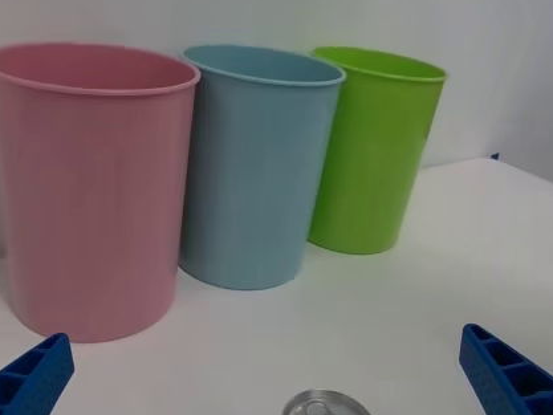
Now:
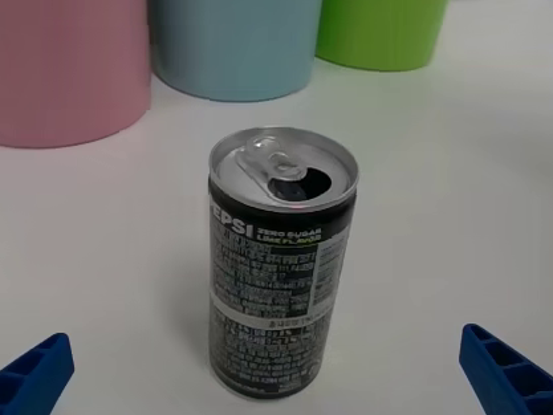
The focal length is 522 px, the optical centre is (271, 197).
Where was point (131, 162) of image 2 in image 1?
[168, 356]
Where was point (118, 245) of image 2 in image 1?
out of view
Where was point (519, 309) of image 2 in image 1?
out of view
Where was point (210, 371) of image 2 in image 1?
out of view
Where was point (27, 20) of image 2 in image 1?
[101, 252]
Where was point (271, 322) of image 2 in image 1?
out of view
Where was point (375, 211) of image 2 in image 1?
[366, 404]
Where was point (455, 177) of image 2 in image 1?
[424, 367]
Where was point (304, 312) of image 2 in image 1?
out of view
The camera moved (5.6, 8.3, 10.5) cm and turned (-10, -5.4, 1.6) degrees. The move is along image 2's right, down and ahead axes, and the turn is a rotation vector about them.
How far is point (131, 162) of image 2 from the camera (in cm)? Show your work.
Match in image 1: (168, 356)
Lens distortion: small
Corrected for the turn = (168, 356) rotated by (10, 5.4, -1.6) degrees = (224, 261)
Parallax in y = 261 - 162 = 99 px
Pixels from centre = 261 - 197 = 64 px
Depth = (focal length * move down - pixels from centre * move ahead) / parallax = (522 * 8.3 - 64 * 10.5) / 99 = (4332.6 - 672) / 99 = 3660.6 / 99 = 37.0 cm
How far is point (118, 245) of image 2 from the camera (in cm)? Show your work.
Match in image 1: out of view, so can't triangulate
Depth by eye: about 29.7 cm
